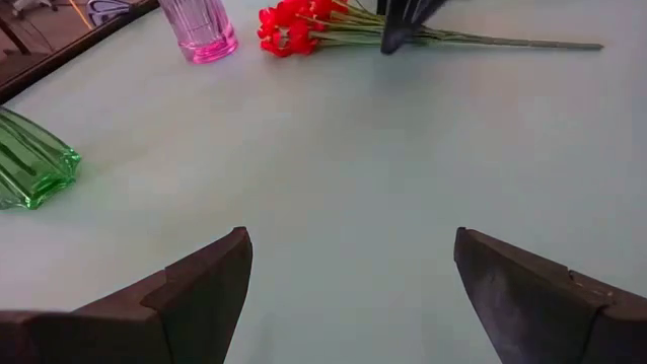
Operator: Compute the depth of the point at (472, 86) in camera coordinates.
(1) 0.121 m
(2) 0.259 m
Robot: 2
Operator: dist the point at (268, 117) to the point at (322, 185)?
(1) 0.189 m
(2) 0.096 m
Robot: 2
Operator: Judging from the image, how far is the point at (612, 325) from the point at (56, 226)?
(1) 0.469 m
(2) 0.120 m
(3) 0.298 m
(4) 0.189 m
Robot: 3
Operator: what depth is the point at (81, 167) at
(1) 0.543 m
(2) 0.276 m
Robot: 2
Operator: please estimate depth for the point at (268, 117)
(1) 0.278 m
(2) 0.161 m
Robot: 1
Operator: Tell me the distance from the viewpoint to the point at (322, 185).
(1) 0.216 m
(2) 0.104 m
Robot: 1
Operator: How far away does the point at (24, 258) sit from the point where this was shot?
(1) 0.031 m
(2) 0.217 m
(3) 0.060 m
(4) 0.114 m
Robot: 2
